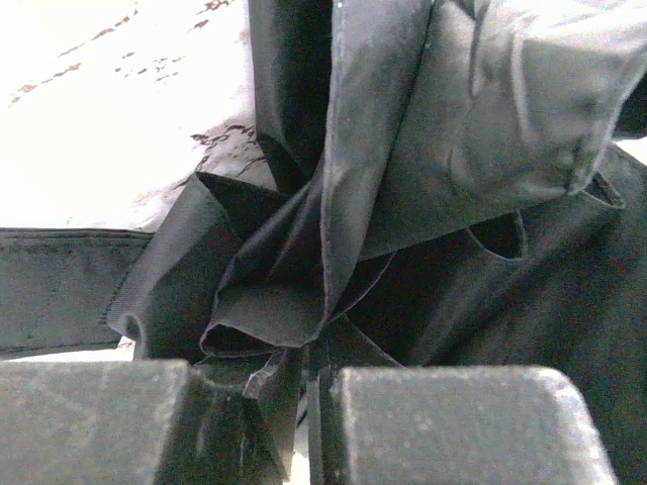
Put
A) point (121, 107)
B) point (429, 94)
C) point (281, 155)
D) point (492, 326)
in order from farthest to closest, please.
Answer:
point (492, 326) → point (281, 155) → point (429, 94) → point (121, 107)

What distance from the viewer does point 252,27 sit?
0.253ft

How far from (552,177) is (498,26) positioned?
3.2 cm

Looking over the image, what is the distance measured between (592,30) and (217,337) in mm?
107

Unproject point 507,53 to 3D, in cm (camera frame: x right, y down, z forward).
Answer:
(3.5, -3.8, 7.6)

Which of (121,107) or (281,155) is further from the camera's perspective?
(281,155)

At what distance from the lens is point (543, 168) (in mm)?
77

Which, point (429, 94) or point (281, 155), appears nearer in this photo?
point (429, 94)

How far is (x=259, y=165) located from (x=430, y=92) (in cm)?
5.3

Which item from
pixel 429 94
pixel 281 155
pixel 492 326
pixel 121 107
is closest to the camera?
pixel 121 107

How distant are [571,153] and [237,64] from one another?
6.7cm

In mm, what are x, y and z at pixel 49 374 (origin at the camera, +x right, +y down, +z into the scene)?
(-24, 11, 34)

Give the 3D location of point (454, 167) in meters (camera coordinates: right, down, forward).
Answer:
(0.028, -0.018, 0.086)

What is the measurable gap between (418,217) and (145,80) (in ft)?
0.213

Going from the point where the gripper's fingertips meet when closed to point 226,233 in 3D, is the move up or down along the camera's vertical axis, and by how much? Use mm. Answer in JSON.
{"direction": "up", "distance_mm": 22}

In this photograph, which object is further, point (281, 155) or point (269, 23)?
point (281, 155)

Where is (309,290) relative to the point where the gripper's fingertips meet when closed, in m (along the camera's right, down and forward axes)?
(0.002, -0.006, -0.032)

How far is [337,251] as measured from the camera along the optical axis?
3.64 inches

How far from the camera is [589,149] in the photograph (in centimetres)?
7.1

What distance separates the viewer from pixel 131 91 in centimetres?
6.7

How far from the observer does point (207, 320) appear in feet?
0.376

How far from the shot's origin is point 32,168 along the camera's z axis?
0.202 ft

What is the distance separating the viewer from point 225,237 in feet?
0.342

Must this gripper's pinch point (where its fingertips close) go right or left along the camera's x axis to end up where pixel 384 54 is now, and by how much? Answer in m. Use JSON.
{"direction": "right", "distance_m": 0.018}

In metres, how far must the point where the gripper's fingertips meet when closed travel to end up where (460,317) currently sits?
0.054

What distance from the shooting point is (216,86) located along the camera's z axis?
0.256 feet

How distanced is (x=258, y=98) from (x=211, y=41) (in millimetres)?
22
